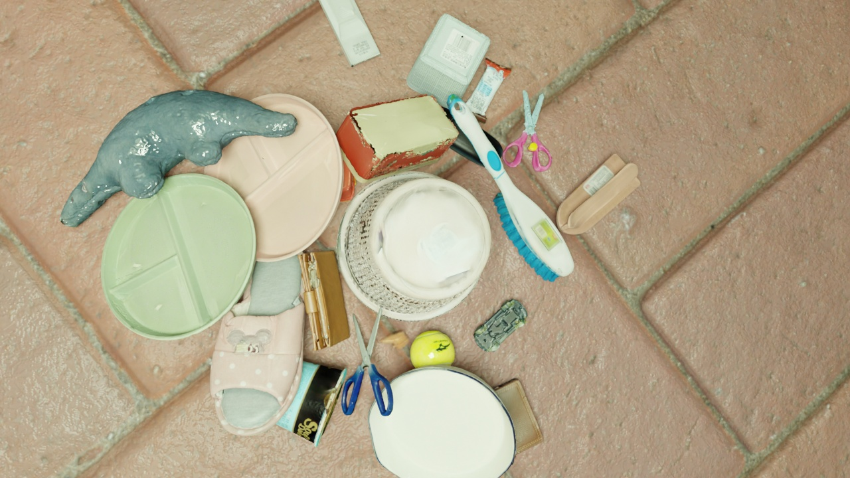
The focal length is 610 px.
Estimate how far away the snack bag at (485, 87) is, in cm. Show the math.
Edges: (503, 66), (479, 122)
Physical span ≈ 9.3 cm
Apparent span = sqrt((503 - 479)^2 + (122 - 66)^2) = 61 px
Depth = focal length * physical span / apparent span = 610 * 9.3 / 61 = 93.0 cm
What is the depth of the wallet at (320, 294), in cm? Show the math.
Edges: (314, 252), (331, 346)
Physical span ≈ 13.4 cm
Apparent span = sqrt((331 - 314)^2 + (346 - 252)^2) = 96 px
Depth = focal length * physical span / apparent span = 610 * 13.4 / 96 = 85.1 cm
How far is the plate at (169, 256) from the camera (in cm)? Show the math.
Edges: (178, 175), (178, 339)
Physical span ≈ 22.2 cm
Apparent span = 339 - 175 = 164 px
Depth = focal length * physical span / apparent span = 610 * 22.2 / 164 = 82.6 cm
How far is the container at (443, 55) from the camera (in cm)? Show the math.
Edges: (459, 20), (420, 93)
Physical span ≈ 12.1 cm
Apparent span = sqrt((459 - 420)^2 + (93 - 20)^2) = 83 px
Depth = focal length * physical span / apparent span = 610 * 12.1 / 83 = 88.9 cm
